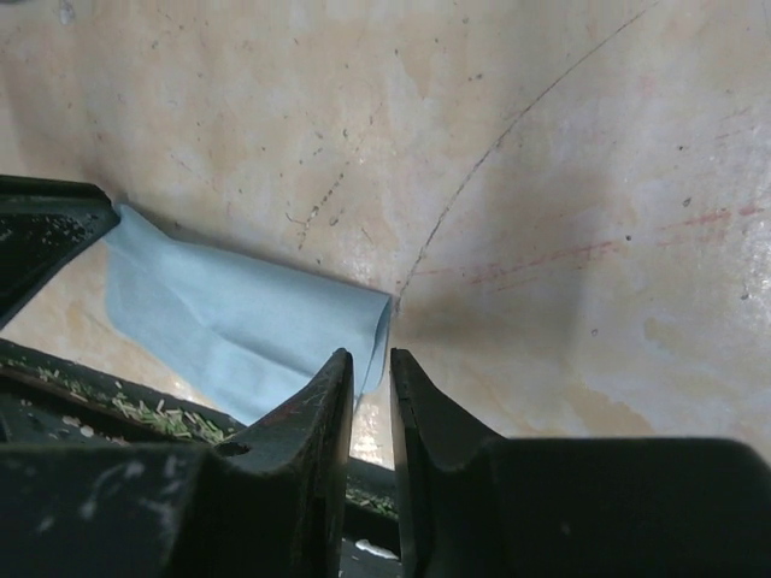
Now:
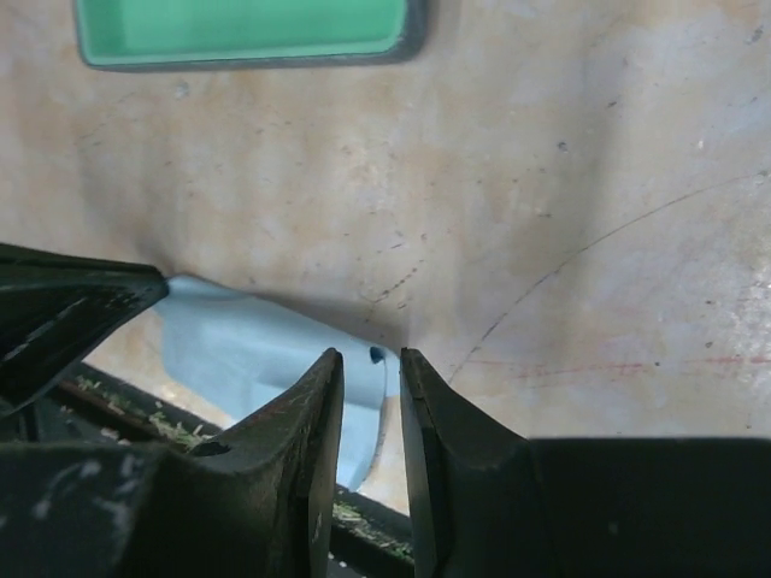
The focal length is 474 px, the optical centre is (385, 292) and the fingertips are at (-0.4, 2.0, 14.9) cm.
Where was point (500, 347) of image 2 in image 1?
[447, 251]
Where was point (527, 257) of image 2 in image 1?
[462, 133]
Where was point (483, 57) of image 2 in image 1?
out of view
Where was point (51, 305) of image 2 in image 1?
out of view
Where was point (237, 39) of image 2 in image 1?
out of view
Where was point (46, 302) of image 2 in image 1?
out of view
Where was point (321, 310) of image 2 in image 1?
[252, 243]
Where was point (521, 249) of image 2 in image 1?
[454, 126]
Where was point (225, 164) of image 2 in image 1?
[127, 92]
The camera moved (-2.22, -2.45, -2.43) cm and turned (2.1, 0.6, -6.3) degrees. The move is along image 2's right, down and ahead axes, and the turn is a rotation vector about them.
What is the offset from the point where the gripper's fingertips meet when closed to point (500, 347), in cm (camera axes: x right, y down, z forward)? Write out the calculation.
Match in image 1: (447, 251)
Lens distortion: small
Without the rotation = (447, 251) rotated by (-2.1, -0.6, 6.3) degrees = (445, 275)
Shift in y = 275 - 347 = -72 px
Pixels from centre = 275 - 292 = -17 px
Depth = (focal length * move down - pixels from centre * move ahead) / shift = (474 * (-2.45) - (-17) * (-2.43)) / (-72) = (-1161.3 - 41.31) / (-72) = -1202.61 / (-72) = 16.7 cm
Right of the camera = (x - centre x) * depth / focal length = (500 - 385) * 16.7 / 474 = 4.1 cm
Down from the camera = (y - centre y) * depth / focal length = (347 - 292) * 16.7 / 474 = 1.9 cm
From the fingertips = (right, down, depth) - fingertips = (4.1, 1.9, 16.7) - (-0.4, 2.0, 14.9) = (4.5, -0.1, 1.8) cm
If I closed now, would that point be between the fingertips? maybe
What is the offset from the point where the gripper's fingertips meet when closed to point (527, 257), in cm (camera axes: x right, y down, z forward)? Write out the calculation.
Match in image 1: (462, 133)
Lens distortion: small
Without the rotation = (462, 133) rotated by (-2.1, -0.6, 6.3) degrees = (472, 161)
Shift in y = 161 - 257 = -96 px
Pixels from centre = 161 - 292 = -131 px
Depth = (focal length * move down - pixels from centre * move ahead) / shift = (474 * (-2.45) - (-131) * (-2.43)) / (-96) = (-1161.3 - 318.33) / (-96) = -1479.63 / (-96) = 15.4 cm
Right of the camera = (x - centre x) * depth / focal length = (527 - 385) * 15.4 / 474 = 4.6 cm
Down from the camera = (y - centre y) * depth / focal length = (257 - 292) * 15.4 / 474 = -1.1 cm
From the fingertips = (right, down, depth) - fingertips = (4.6, -1.1, 15.4) - (-0.4, 2.0, 14.9) = (5.0, -3.1, 0.5) cm
If I closed now, would that point be between the fingertips? no
